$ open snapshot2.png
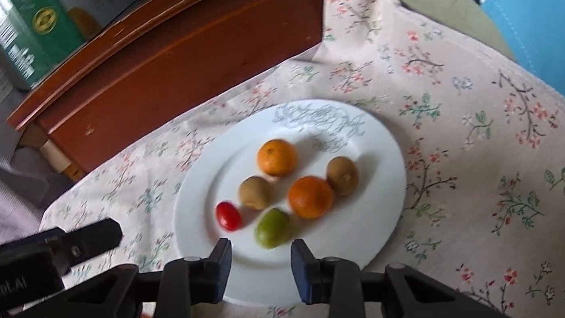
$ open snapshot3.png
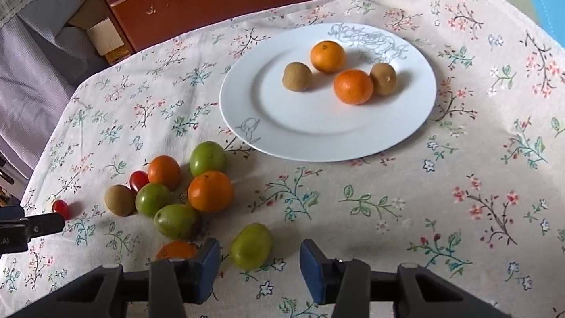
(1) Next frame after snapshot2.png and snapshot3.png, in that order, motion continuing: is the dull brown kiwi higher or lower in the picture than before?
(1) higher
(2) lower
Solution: (1)
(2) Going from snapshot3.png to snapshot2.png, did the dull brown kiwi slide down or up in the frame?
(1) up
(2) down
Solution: (2)
